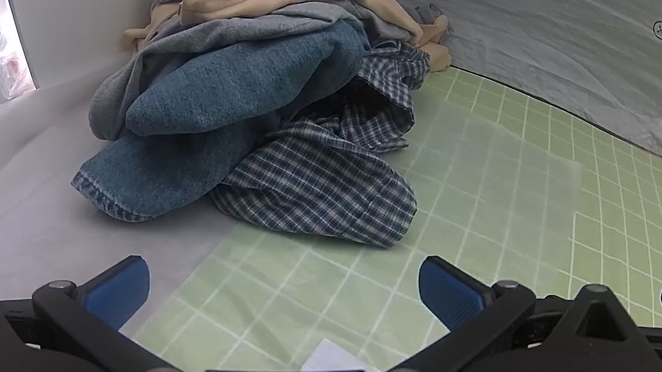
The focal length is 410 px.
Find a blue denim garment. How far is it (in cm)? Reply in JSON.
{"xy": [234, 94], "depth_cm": 29.5}
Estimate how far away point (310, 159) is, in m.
0.324
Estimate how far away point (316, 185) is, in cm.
32.7
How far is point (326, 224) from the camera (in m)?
0.315
